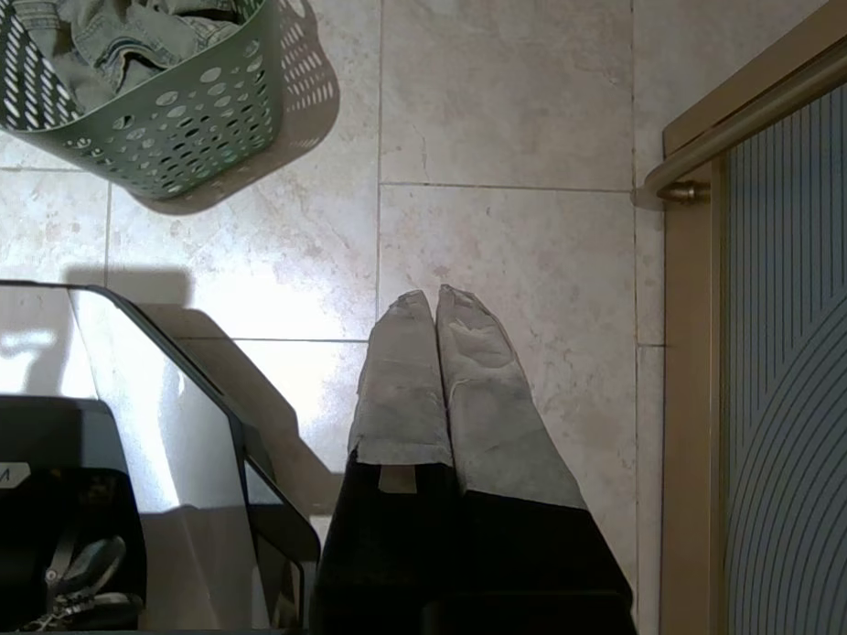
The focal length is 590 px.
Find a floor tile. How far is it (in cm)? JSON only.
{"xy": [506, 71], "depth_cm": 74.8}
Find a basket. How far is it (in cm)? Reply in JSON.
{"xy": [193, 120], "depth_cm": 52.3}
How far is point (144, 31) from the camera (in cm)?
66.4
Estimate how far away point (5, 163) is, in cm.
71.3
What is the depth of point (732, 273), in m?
0.62
